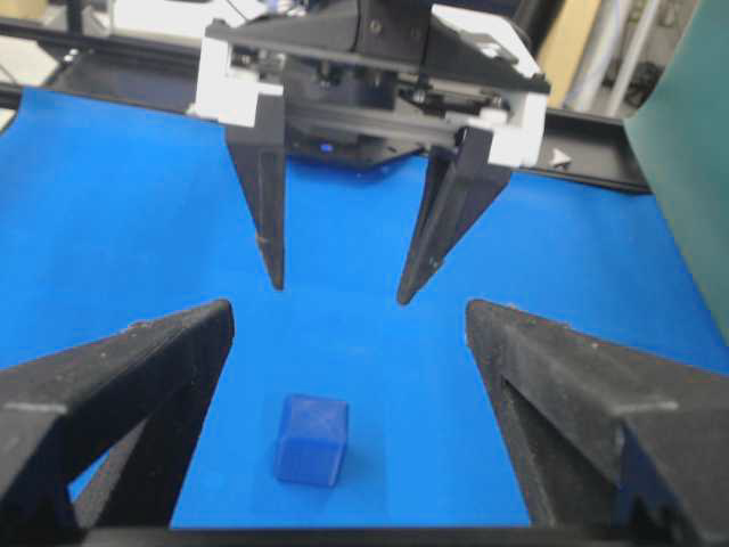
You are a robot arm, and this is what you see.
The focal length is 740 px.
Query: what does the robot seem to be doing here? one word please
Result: grasping
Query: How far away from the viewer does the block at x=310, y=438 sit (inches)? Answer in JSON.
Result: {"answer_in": 16.8}
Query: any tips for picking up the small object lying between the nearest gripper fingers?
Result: center it, then grip opposite sides
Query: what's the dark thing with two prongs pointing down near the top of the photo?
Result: another robot gripper
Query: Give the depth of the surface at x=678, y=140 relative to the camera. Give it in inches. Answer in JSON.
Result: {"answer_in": 33.2}
